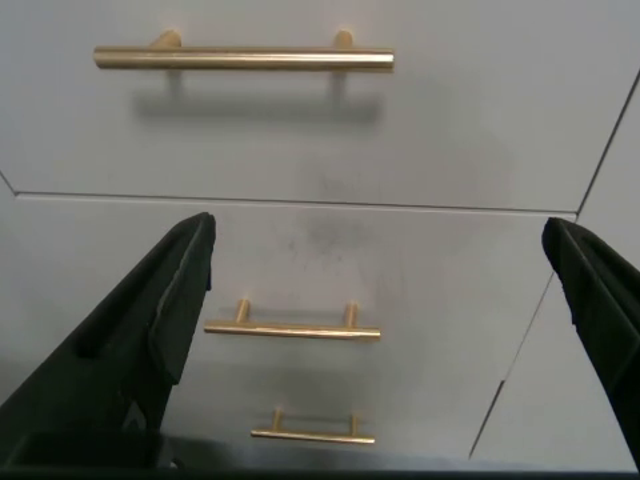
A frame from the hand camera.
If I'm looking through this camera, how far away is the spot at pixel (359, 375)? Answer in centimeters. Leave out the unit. 47.3
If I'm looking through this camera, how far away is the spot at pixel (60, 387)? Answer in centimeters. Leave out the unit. 7.4
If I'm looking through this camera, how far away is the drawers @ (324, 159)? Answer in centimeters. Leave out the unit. 27.8
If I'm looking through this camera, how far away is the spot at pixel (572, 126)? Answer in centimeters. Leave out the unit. 25.4
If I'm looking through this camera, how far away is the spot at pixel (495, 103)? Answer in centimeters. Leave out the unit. 24.6
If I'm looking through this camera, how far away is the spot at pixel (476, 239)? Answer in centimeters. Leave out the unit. 31.9
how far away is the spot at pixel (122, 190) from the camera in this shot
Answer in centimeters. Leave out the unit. 30.5
